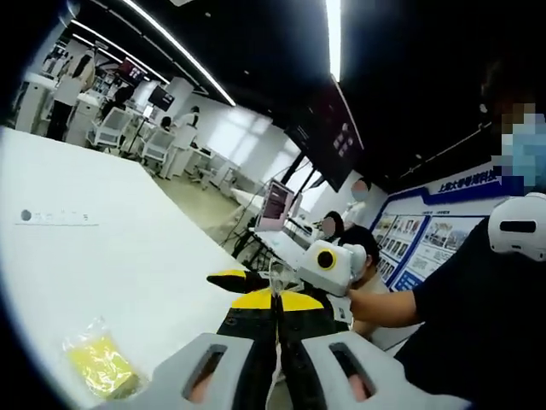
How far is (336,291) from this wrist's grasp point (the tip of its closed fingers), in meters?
0.126

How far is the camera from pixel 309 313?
0.240 feet

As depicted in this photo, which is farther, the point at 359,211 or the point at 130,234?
the point at 359,211

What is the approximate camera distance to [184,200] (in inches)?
115.69

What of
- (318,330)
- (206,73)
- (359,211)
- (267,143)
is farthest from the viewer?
(267,143)

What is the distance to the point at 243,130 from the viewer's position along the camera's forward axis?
16.197 ft

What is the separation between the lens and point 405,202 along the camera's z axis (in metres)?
2.819

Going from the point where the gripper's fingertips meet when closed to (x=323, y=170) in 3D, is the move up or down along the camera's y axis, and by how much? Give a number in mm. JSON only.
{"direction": "up", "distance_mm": 222}

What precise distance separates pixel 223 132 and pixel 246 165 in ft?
4.422

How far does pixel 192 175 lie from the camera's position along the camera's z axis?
14.338ft

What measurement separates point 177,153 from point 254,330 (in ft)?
12.519

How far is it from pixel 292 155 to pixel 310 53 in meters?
3.036

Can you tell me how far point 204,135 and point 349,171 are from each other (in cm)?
520.9

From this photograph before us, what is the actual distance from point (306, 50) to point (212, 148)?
3.954m

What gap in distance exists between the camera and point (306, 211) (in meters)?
4.639

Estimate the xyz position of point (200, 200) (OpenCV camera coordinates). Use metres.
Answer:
(-1.541, -0.100, 3.424)

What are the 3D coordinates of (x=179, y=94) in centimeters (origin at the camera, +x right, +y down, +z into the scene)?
(-336.2, -384.2, 474.3)

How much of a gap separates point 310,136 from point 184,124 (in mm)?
3099

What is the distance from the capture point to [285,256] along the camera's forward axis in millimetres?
734

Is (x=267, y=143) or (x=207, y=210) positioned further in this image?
(x=267, y=143)

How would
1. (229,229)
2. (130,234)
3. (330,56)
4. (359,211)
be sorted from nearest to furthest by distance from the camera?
(130,234) < (330,56) < (359,211) < (229,229)

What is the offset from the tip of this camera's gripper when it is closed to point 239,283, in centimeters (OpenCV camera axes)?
(-3.9, 3.7, 6.3)

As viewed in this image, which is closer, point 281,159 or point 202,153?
point 202,153

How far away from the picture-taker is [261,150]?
15.832 feet

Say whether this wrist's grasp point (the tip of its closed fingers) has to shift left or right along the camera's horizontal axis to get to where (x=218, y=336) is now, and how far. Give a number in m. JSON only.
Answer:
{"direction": "left", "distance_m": 0.020}

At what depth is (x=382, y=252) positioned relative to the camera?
8.704 ft

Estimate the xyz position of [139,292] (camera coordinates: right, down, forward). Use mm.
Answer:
(-284, 181, 261)
